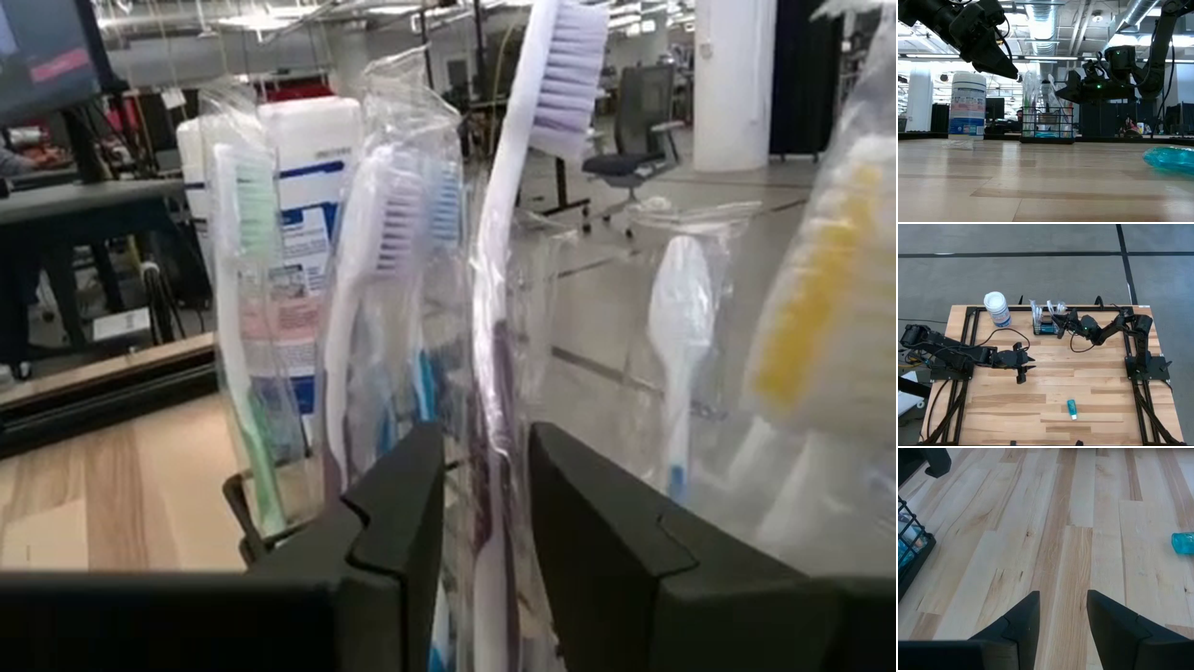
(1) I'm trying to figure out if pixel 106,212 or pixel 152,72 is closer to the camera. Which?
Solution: Pixel 106,212.
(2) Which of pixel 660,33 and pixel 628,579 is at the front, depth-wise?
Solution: Pixel 628,579.
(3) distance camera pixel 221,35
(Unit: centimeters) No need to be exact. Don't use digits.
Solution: Four hundred eighty-nine centimetres.
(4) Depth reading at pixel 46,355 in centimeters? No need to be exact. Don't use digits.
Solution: Two hundred ninety-seven centimetres.
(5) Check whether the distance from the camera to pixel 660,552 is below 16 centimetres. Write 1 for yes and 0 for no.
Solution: 1
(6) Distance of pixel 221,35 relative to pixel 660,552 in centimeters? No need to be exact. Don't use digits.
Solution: Five hundred seventy centimetres.
